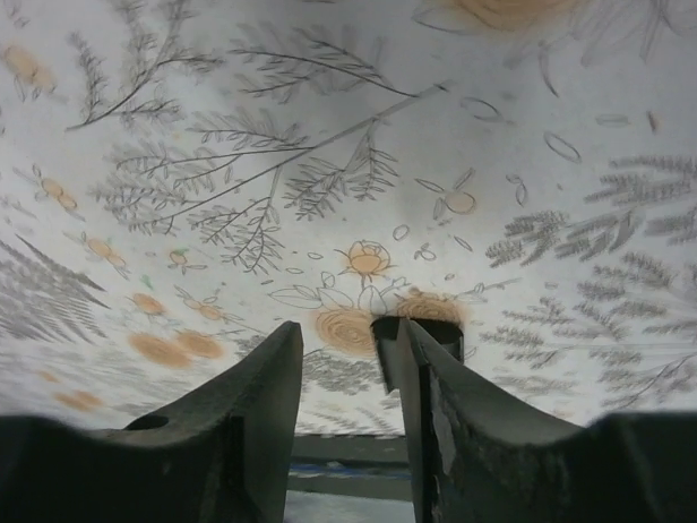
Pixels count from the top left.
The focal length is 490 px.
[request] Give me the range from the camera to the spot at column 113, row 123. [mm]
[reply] 170 mm.
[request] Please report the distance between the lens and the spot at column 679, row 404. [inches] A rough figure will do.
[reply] 8 in.
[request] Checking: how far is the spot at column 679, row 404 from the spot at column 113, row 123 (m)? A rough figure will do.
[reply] 0.25 m.
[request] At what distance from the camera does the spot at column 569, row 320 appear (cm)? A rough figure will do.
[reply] 19 cm.
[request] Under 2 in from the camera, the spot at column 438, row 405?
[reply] No.
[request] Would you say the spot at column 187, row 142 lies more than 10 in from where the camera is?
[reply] No.
